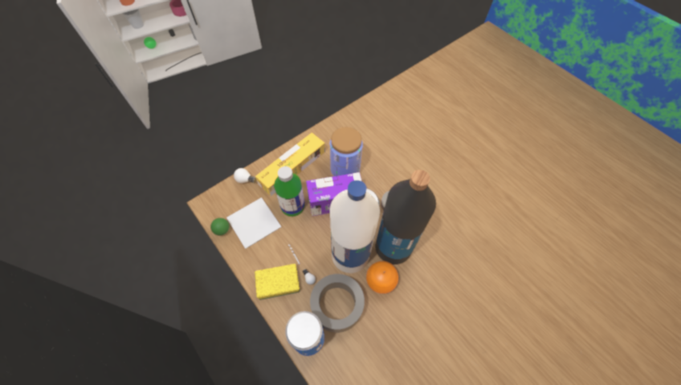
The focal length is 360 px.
Operator: How far is the bottle at pixel [289, 192] from where the picture was taken? Use a full sentence.
Robot: The camera sees the bottle at pixel [289, 192] at a depth of 0.779 m.
Operator: What's the z-distance of the jar at pixel [345, 151] from the camera? Use a full sentence.
Robot: The camera is separated from the jar at pixel [345, 151] by 0.816 m.
Operator: what is distance between pixel [421, 245] and the jar at pixel [345, 151]
Use a full sentence.
Robot: Measured in 3D, the distance from pixel [421, 245] to the jar at pixel [345, 151] is 0.284 m.
Operator: Camera distance of the can at pixel [305, 333]? Use a full sentence.
Robot: The camera sees the can at pixel [305, 333] at a depth of 0.631 m.
Operator: Determine whether the sponge at pixel [276, 281] is located at a distance greater than 0.4 m from the camera.
Robot: Yes.
Operator: Work out how far pixel [311, 345] is from the camera's viewpoint. Tell me briefly.
Robot: Along the camera's viewing axis, pixel [311, 345] is 0.622 m out.
Operator: Estimate the real-world distance between the bottle at pixel [289, 192] and pixel [264, 182]. Use a full sentence.
Robot: Measured point to point, the bottle at pixel [289, 192] and pixel [264, 182] are 0.124 m apart.
Operator: Length of the straight line joining the sponge at pixel [276, 281] and the can at pixel [305, 333]? Use a full sentence.
Robot: The 3D distance between the sponge at pixel [276, 281] and the can at pixel [305, 333] comes to 0.170 m.
